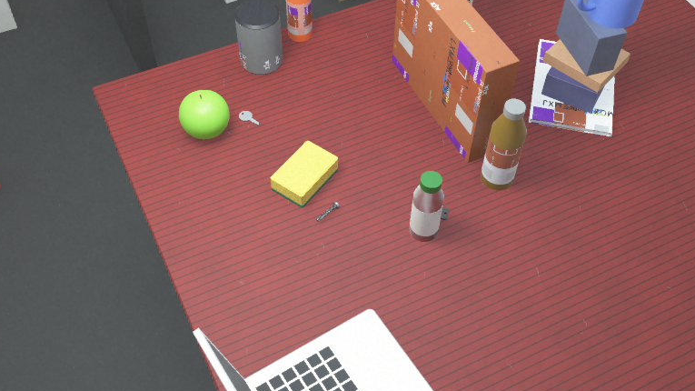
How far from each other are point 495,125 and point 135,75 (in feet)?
2.064

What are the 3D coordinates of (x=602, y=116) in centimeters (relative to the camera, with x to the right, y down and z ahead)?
(42.6, -13.1, 133.5)

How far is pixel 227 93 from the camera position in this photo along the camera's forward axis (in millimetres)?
1370

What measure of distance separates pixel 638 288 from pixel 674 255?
8.8cm

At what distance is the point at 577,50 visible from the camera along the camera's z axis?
1300 mm

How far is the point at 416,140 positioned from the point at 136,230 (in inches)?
45.07

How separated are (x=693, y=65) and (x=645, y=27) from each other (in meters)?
0.117

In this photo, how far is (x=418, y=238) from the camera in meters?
1.189

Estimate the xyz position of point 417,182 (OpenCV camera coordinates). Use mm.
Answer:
(110, -21, 1260)

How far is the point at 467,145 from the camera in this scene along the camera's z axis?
4.138 ft

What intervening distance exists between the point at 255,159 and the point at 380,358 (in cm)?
39.7

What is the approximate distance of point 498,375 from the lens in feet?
3.498

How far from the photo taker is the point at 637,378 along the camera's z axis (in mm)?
1065

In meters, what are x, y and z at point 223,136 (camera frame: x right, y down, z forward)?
(-0.202, -0.095, 1.312)

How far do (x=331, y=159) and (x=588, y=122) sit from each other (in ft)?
1.435

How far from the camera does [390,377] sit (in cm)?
105.0

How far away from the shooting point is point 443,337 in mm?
1099

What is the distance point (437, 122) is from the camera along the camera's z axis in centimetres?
133.4
